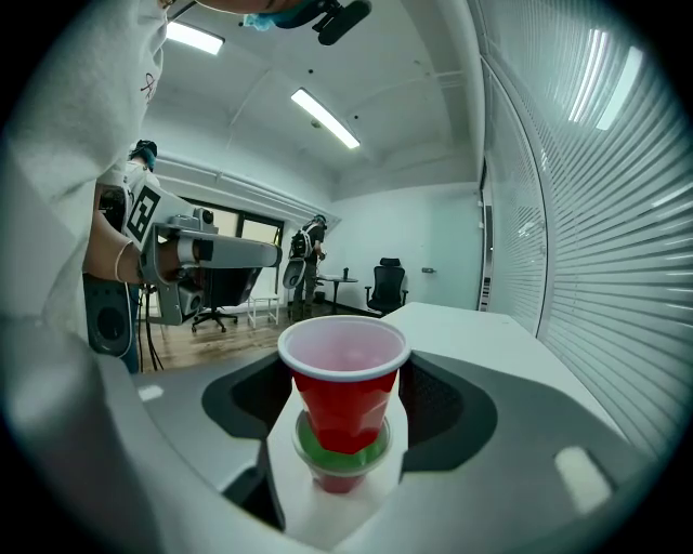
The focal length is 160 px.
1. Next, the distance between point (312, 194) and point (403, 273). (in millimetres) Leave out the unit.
2659
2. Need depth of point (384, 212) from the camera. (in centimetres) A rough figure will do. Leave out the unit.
314
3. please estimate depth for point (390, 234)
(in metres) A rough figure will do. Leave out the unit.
3.05
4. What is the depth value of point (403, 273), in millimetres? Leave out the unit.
2753
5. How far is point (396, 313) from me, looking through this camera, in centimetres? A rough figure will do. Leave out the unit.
78
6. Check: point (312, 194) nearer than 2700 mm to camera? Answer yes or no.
no
